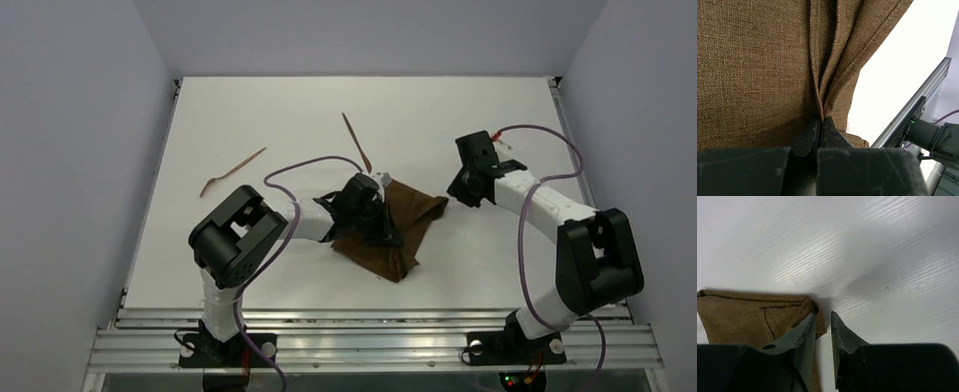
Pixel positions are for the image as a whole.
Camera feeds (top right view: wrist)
Compared with the jaws, the cloth at <758, 61> is off to the left.
